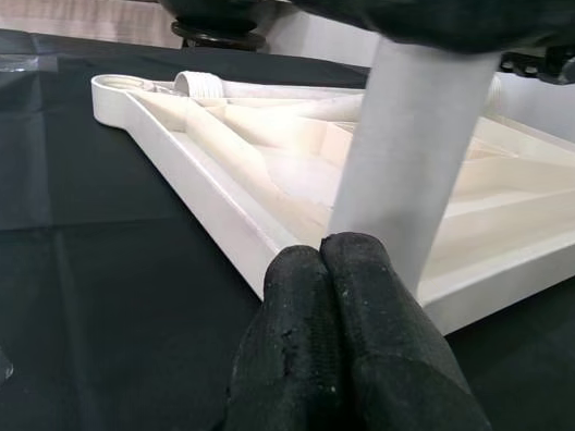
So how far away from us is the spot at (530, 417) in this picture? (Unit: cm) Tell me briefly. Roughly 18.2 cm.
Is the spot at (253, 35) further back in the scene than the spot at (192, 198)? yes
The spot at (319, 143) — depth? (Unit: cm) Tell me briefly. About 36.4 cm from the camera.
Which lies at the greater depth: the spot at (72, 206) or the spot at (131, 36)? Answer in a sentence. That would be the spot at (131, 36).
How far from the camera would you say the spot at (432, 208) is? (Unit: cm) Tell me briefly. Depth: 12.3 cm.
